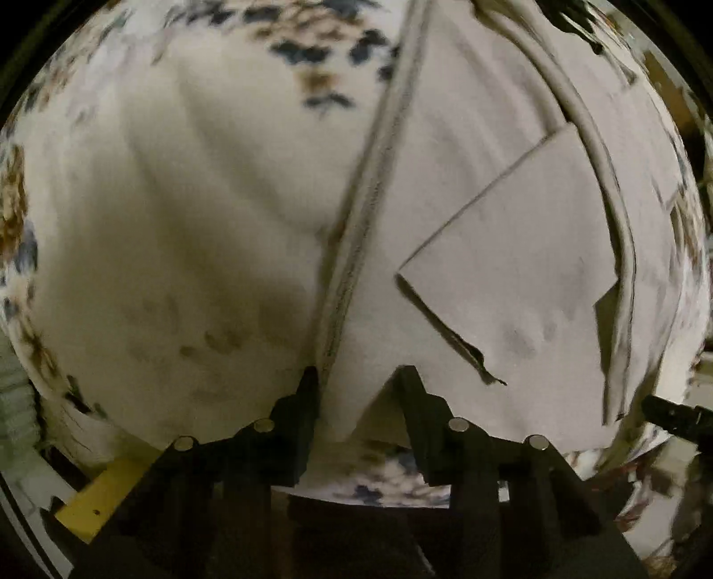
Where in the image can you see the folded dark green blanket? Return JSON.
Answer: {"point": null}
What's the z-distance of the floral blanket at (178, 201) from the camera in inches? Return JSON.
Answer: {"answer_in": 3.4}
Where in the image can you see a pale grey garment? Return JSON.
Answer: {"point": [513, 267]}
